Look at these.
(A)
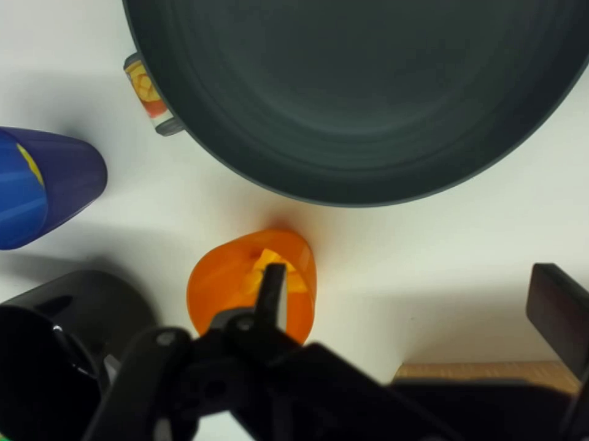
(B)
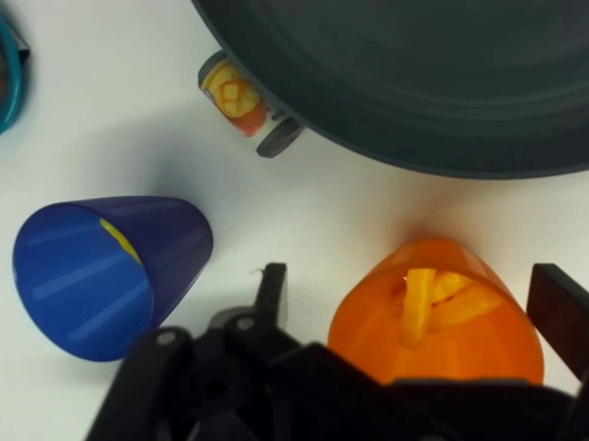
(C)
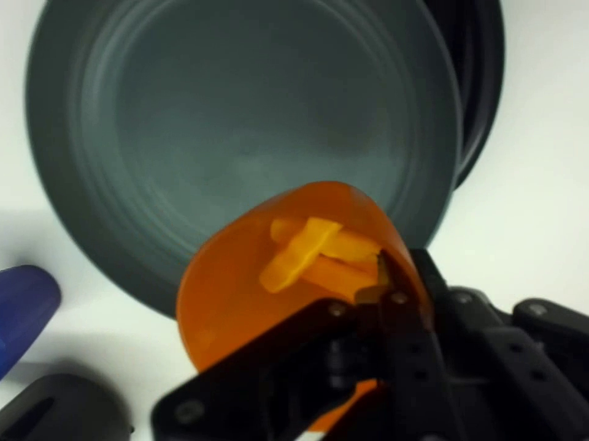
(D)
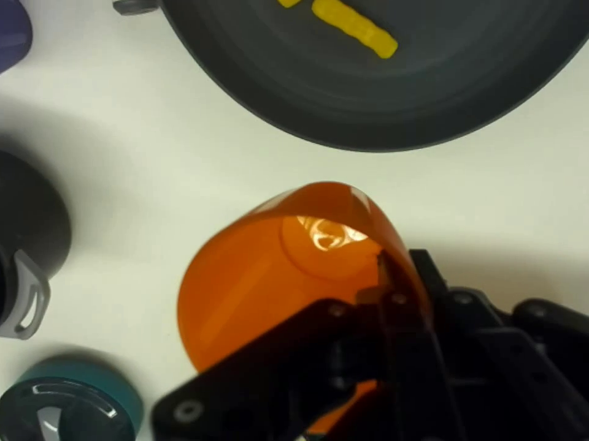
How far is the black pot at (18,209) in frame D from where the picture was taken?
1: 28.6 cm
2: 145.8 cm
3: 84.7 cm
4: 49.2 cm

1: 28.6 cm

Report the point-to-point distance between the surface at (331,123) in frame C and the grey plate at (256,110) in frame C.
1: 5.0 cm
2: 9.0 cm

1: 5.0 cm

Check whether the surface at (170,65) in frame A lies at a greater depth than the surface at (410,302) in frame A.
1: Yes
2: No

2: No

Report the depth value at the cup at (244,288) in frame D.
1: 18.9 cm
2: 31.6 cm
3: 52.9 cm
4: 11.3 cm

1: 18.9 cm

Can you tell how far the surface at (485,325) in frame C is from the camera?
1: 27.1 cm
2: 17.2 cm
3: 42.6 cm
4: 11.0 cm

4: 11.0 cm

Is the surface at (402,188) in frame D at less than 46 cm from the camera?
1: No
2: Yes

2: Yes

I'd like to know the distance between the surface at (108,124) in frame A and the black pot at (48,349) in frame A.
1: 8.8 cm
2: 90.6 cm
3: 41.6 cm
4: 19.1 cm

4: 19.1 cm

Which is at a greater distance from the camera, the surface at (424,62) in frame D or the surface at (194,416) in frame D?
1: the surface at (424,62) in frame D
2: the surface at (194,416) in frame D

1: the surface at (424,62) in frame D

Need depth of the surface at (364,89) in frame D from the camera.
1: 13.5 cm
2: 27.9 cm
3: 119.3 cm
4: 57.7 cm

2: 27.9 cm

